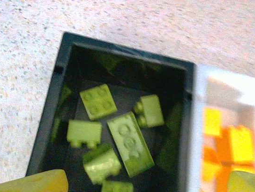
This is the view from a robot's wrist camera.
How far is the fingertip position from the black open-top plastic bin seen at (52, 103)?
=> About 0.093 metres.
